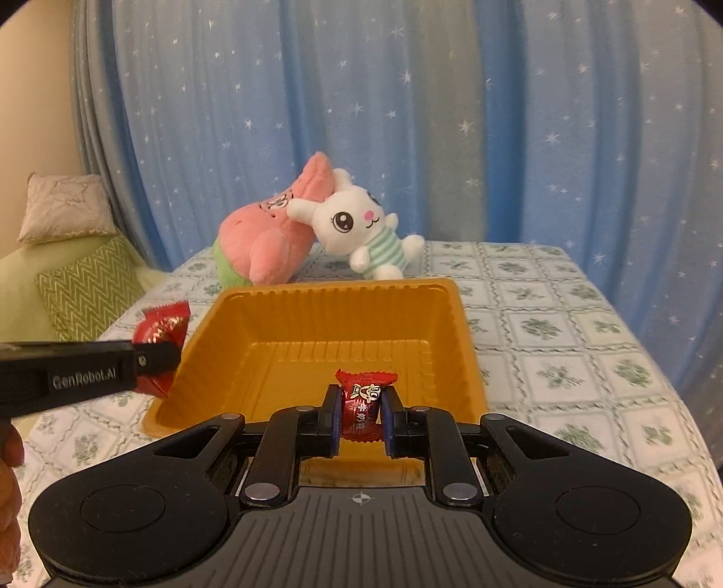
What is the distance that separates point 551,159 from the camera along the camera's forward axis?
1.767ft

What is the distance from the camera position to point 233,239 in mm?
442

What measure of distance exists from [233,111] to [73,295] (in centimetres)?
80.6

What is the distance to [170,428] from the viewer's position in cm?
22.6

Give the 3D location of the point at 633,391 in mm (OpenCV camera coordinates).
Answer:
(294, 85, 269)

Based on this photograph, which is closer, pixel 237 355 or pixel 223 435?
pixel 223 435

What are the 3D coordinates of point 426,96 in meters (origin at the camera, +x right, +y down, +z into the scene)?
(0.124, -0.407, 0.532)

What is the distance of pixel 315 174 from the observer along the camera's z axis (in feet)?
1.49

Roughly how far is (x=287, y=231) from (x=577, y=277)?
0.46 metres

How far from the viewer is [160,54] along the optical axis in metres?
0.71

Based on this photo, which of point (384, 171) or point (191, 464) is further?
point (384, 171)

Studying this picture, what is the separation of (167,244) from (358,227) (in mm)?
1076

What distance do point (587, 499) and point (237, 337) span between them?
379 mm

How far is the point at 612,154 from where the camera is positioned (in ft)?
1.61

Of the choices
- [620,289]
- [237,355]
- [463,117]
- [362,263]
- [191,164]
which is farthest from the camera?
[191,164]

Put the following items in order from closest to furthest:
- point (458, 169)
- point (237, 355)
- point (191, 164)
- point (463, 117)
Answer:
point (237, 355) < point (463, 117) < point (458, 169) < point (191, 164)

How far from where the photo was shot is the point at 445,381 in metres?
0.29

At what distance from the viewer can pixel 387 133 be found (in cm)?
65.5

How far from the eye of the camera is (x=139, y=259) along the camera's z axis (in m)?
1.16

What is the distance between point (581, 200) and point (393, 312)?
19.77 inches

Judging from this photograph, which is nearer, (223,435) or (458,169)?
(223,435)

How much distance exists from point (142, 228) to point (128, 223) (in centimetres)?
7.5

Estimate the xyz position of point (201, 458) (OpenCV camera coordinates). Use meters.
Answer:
(-0.036, 0.032, 0.065)
